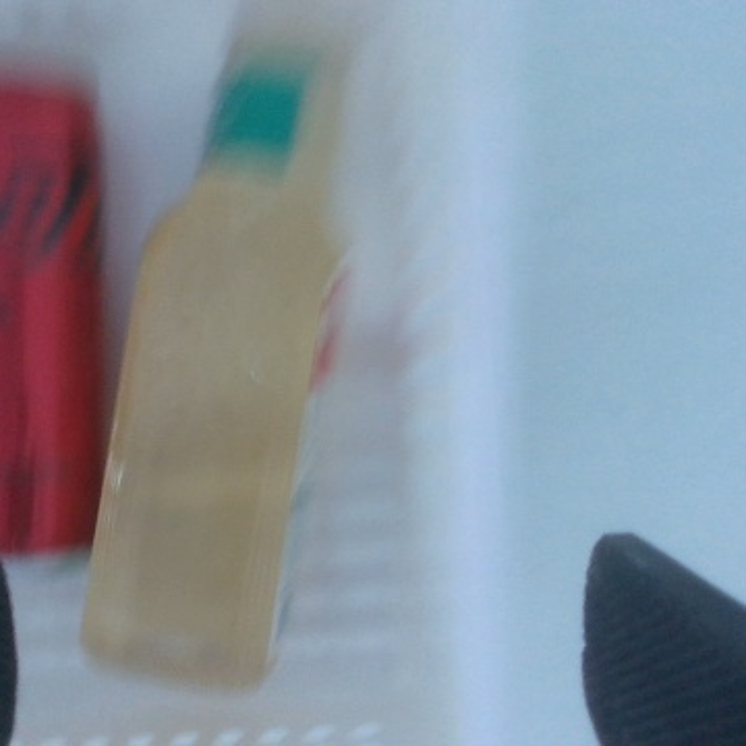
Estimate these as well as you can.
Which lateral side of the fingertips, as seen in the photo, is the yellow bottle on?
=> Left
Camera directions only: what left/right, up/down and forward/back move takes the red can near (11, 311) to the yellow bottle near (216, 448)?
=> 56 millimeters right; 35 millimeters down; 21 millimeters back
